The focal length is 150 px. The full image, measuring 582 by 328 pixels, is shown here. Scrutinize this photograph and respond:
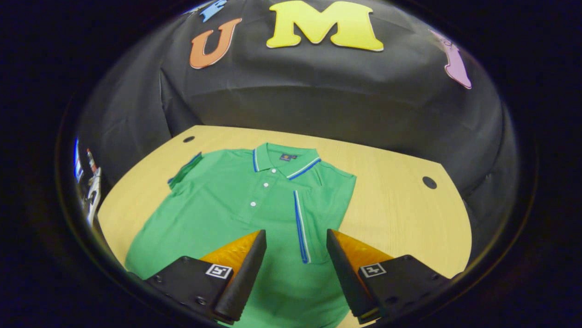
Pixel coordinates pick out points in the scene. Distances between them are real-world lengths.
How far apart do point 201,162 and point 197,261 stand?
14.18 inches

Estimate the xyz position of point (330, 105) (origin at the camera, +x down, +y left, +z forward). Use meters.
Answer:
(-0.205, -0.120, 0.414)

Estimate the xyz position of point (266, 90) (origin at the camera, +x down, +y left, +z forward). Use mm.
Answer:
(-281, 83, 440)

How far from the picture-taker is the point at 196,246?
0.17 meters

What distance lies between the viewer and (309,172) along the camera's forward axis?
340 mm

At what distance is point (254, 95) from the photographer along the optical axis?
0.47 meters

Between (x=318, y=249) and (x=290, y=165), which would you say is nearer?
(x=318, y=249)

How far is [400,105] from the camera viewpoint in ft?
1.05

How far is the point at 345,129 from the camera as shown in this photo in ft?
1.48

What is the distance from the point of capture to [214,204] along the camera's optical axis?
0.813 feet

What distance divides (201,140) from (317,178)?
46.5 cm

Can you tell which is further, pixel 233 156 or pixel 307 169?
pixel 233 156

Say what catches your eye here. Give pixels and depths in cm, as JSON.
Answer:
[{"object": "wooden table", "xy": [402, 206], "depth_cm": 23.1}, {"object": "green shirt", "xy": [236, 206], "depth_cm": 24.8}]

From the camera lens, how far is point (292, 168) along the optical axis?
1.142 feet

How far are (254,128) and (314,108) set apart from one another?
0.848 ft

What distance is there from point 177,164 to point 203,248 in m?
0.32

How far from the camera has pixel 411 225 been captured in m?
0.19
